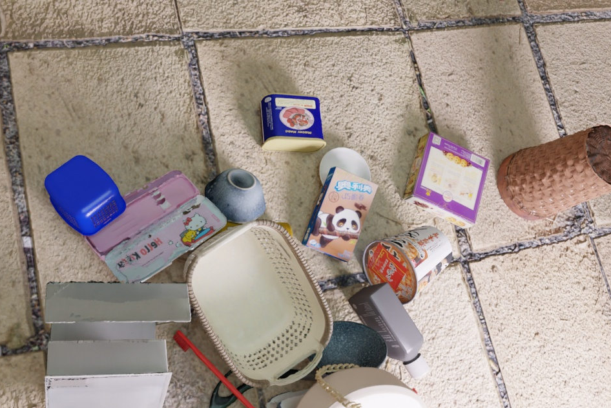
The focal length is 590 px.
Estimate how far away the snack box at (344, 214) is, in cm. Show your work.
Edges: (355, 175), (324, 253)
Actual size ≈ 15.1 cm
Size in pixels = sqrt((355 - 324)^2 + (253 - 175)^2) = 84 px
Depth = focal length * actual size / size in pixels = 590 * 15.1 / 84 = 106.1 cm
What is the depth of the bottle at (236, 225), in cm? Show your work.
Edges: (199, 245), (293, 233)
Actual size ≈ 16.1 cm
Size in pixels = sqrt((293 - 199)^2 + (245 - 233)^2) = 95 px
Depth = focal length * actual size / size in pixels = 590 * 16.1 / 95 = 100.0 cm
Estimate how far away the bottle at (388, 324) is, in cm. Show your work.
Edges: (364, 287), (425, 375)
Actual size ≈ 18.7 cm
Size in pixels = sqrt((425 - 364)^2 + (375 - 287)^2) = 107 px
Depth = focal length * actual size / size in pixels = 590 * 18.7 / 107 = 103.1 cm
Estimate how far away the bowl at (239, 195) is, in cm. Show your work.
Edges: (205, 195), (264, 195)
Actual size ≈ 10.1 cm
Size in pixels = 264 - 205 = 59 px
Depth = focal length * actual size / size in pixels = 590 * 10.1 / 59 = 101.0 cm
